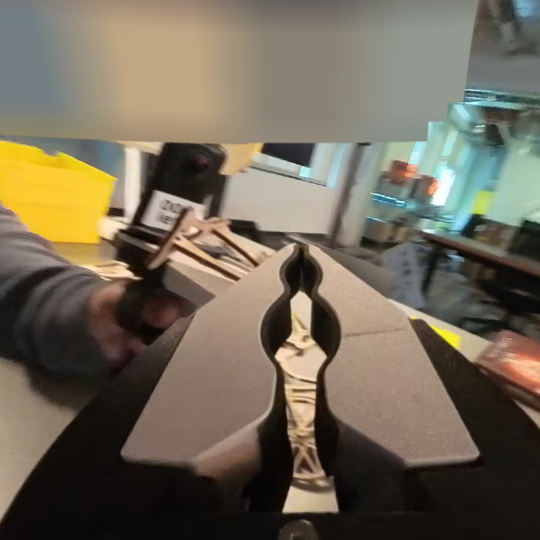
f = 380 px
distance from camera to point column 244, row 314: 3.9 in.
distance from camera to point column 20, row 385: 10.4 in.
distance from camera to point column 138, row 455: 2.6 in.
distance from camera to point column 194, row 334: 3.7 in.
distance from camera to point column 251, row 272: 4.6 in.
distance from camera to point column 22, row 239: 13.8 in.
